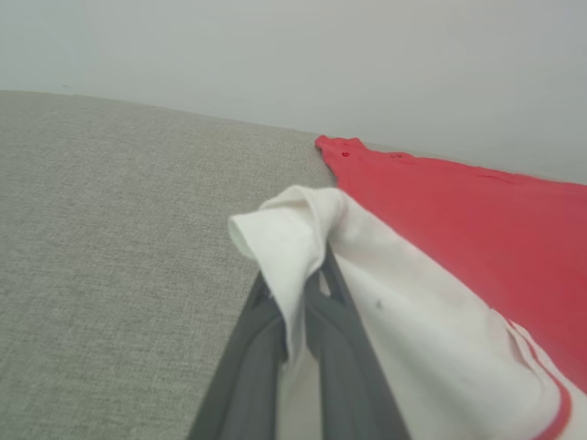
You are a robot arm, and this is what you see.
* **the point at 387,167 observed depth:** 34.0 cm
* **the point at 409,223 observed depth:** 27.7 cm
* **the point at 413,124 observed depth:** 56.8 cm
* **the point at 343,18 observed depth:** 49.2 cm
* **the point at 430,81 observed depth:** 52.9 cm
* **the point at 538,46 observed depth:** 49.5 cm
